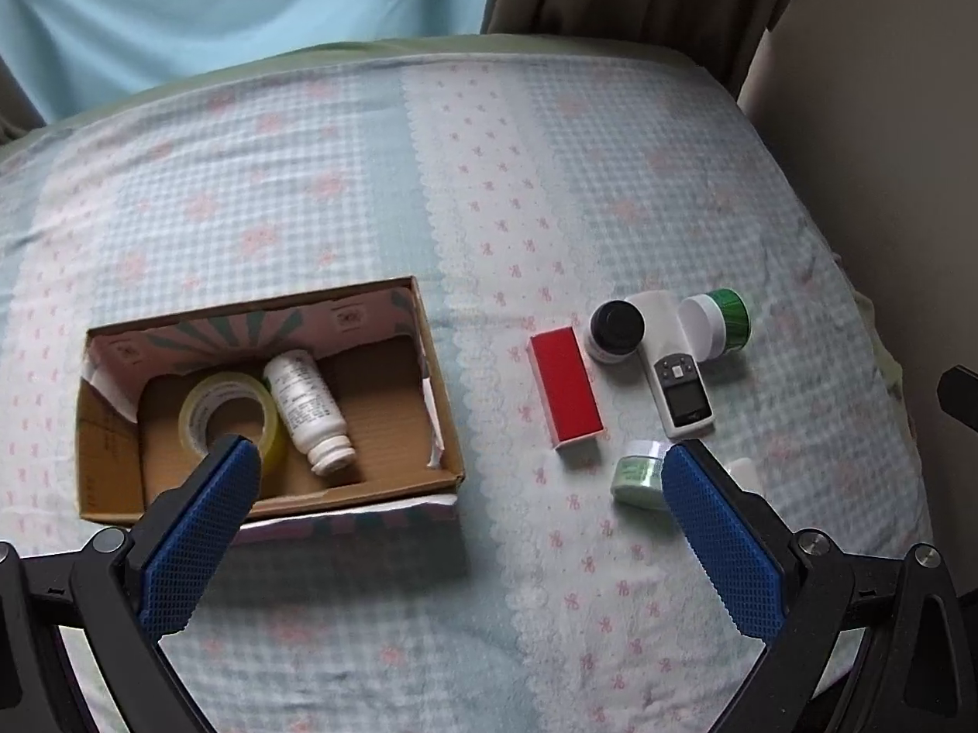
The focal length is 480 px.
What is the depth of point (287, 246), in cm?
50.9
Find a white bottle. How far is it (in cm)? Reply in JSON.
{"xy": [315, 423], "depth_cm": 37.2}
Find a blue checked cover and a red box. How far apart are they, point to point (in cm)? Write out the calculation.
Blue checked cover: at (538, 654), depth ~ 32.2 cm
Red box: at (573, 416), depth ~ 40.6 cm
Difference in the image plane ~ 20.2 cm
Depth difference = 40.6 - 32.2 = 8.4 cm
Distance = sqrt(difference in the image plane**2 + depth difference**2) = sqrt(20.2**2 + 8.4**2) = 21.9 cm
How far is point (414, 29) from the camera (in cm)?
93.4
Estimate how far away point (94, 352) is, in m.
0.339
